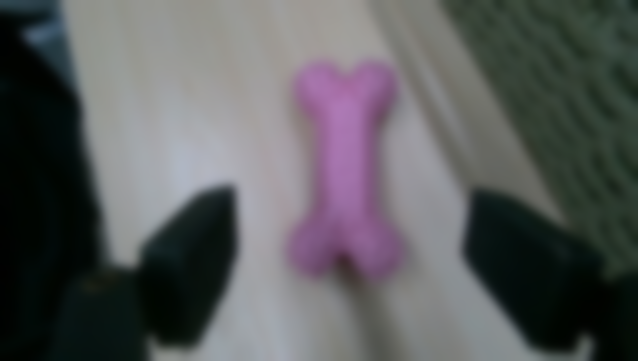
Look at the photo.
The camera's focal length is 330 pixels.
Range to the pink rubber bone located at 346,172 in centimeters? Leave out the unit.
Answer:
16.0
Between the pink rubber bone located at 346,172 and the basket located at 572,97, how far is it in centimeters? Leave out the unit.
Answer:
10.5
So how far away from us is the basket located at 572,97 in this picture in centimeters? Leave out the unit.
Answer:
14.4
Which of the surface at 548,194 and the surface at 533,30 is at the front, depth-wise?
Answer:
surface at 533,30
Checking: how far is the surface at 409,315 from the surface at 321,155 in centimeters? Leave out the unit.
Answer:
9.3
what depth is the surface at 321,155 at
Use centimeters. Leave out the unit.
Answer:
16.6
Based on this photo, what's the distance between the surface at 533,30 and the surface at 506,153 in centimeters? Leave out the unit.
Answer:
6.4
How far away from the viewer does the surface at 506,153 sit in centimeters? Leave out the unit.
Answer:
18.3
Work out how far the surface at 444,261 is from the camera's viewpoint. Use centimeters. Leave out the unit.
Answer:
17.2
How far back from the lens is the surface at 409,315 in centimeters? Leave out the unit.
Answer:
16.6
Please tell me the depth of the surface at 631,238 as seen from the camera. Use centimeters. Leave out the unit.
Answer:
13.9
